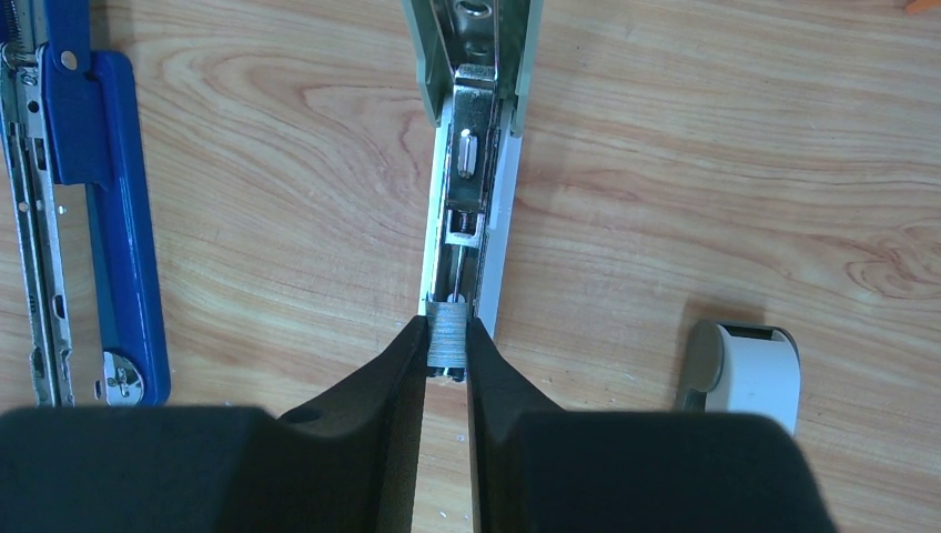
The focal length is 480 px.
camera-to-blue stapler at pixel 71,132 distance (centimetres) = 16.4
